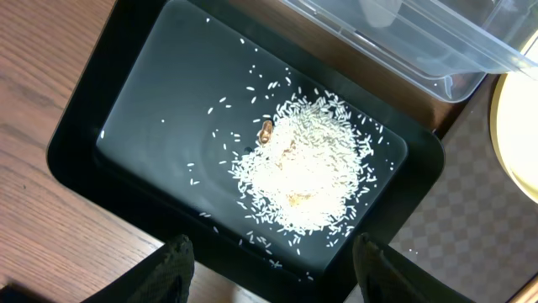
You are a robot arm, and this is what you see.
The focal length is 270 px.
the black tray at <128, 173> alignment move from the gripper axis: 133 millimetres to the left; 58 millimetres down.
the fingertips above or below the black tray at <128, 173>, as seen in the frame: Below.
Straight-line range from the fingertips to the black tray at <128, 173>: 208 millimetres.
